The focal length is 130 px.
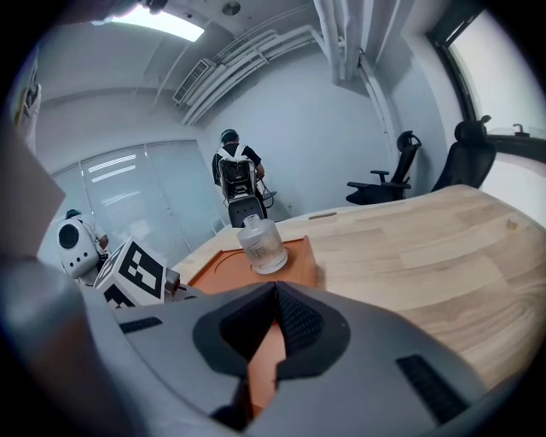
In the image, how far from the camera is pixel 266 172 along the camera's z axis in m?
2.23

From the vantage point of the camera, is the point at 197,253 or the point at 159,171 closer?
the point at 197,253

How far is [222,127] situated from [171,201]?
1698mm

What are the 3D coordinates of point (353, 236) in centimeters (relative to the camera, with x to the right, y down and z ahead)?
(21.1, 5.1, 31.2)

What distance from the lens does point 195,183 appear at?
2.19m

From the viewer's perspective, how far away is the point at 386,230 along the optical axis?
27.7cm

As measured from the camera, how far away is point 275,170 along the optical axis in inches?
84.74

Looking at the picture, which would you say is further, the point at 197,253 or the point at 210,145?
the point at 210,145

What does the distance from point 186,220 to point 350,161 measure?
2.77m

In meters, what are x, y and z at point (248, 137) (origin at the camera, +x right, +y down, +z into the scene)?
(-0.465, -1.426, 2.063)

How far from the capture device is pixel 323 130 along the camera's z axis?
5.197ft

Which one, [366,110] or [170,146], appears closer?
[366,110]

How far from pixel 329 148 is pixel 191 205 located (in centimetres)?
246.7

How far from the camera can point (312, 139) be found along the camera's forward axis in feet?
5.59

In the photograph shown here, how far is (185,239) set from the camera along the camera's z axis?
191.2cm

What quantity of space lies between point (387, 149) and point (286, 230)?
1.75 meters

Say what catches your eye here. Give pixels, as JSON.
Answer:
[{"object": "person", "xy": [249, 155]}]

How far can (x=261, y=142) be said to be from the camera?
6.655 ft
